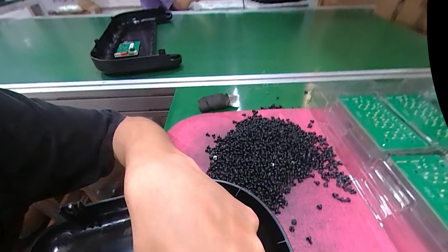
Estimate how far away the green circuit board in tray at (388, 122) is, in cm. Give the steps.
Edge pixels: (340, 98), (427, 145)
True size ≈ 13.2 cm
Apparent size = sqrt((427 - 340)^2 + (145 - 98)^2) = 99 px
Focal length ≈ 200 px
Depth = focal length * true size / apparent size = 200 * 13.2 / 99 = 26.7 cm
